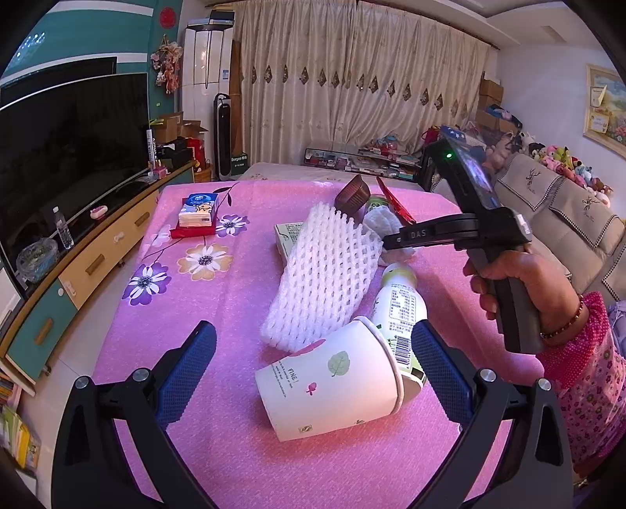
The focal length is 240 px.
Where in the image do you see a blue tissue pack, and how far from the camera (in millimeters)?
[198, 213], 330 millimeters

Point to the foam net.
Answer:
(325, 270)

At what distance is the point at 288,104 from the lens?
2366mm

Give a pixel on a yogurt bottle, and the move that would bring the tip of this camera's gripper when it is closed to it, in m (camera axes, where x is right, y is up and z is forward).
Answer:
(399, 305), offset (0.074, -0.005, 0.059)

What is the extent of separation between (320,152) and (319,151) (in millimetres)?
18

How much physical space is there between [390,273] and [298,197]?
0.254 meters

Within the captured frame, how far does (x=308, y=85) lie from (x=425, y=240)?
2827 millimetres

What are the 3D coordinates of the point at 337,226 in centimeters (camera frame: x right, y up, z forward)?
(2.6, 3.1, 23.6)

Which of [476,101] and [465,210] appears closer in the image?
[465,210]

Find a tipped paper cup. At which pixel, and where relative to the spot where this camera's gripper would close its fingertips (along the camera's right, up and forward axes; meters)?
[333,388], offset (0.013, -0.042, -0.003)

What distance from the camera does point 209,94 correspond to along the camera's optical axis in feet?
6.172

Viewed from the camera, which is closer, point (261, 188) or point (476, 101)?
point (261, 188)

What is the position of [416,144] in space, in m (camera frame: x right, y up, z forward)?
(1.280, 1.377, 2.481)

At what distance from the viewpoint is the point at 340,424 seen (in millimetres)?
127

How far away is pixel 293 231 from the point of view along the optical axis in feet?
0.994

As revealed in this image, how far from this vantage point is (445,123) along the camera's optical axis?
2254 millimetres

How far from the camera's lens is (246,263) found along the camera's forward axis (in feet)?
0.964

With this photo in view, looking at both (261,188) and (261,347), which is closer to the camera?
(261,347)

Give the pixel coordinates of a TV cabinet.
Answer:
[78,266]

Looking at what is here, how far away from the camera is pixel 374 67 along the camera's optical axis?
2015mm

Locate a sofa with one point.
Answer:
[567,219]

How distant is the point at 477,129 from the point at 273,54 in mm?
2470

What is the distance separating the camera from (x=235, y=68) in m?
2.000
